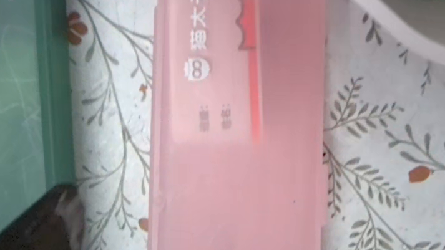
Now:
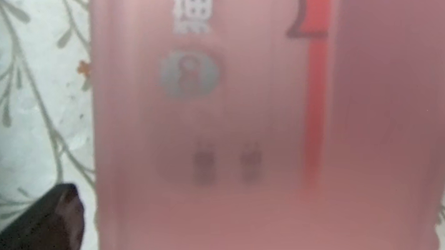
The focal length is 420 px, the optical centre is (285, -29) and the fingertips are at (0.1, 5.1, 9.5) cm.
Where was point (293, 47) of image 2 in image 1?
[241, 54]
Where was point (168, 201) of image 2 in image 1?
[187, 140]
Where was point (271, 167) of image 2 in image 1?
[235, 118]
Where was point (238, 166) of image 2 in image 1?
[219, 118]
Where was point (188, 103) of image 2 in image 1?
[197, 84]
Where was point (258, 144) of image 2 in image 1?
[228, 105]
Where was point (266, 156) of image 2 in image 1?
[233, 112]
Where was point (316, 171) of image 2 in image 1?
[256, 121]
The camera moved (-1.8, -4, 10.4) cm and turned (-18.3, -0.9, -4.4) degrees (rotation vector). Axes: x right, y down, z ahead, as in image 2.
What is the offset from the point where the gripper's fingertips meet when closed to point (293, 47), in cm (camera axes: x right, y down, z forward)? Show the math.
Match in image 1: (241, 54)
Lens distortion: small
Corrected for the turn = (241, 54) rotated by (18.3, 0.9, 4.4) degrees = (247, -85)
Shift in y = -85 − 47 = -132 px
Pixels from centre = -85 − (-29) = -56 px
Depth = (focal length × move down − pixels from centre × move ahead) / shift = (420 × (-4) − (-56) × 10.4) / (-132) = (-1680 − (-582.4)) / (-132) = -1097.6 / (-132) = 8.3 cm
Right of the camera = (x − centre x) × depth / focal length = (293 − 285) × 8.3 / 420 = 0.2 cm
Down from the camera = (y − centre y) × depth / focal length = (47 − (-29)) × 8.3 / 420 = 1.5 cm
From the fingertips = (right, down, depth) − fingertips = (0.2, 1.5, 8.3) − (0.1, 5.1, 9.5) = (0.1, -3.6, -1.2) cm
Between the fingers? no
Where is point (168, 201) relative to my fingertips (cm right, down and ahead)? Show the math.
Match in image 1: (187, 140)
Lens distortion: small
Corrected for the turn = (187, 140) rotated by (18.3, 0.9, 4.4) degrees = (194, -10)
Shift in y = -10 − 201 = -211 px
Pixels from centre = -10 − (-29) = 19 px
Depth = (focal length × move down − pixels from centre × move ahead) / shift = (420 × (-4) − 19 × 10.4) / (-211) = (-1680 − 197.6) / (-211) = -1877.6 / (-211) = 8.9 cm
Right of the camera ≈ -2.5 cm
Down from the camera ≈ 4.6 cm
From the fingertips = (right, down, depth) − fingertips = (-2.5, 4.6, 8.9) − (0.1, 5.1, 9.5) = (-2.6, -0.5, -0.6) cm
Between the fingers? maybe
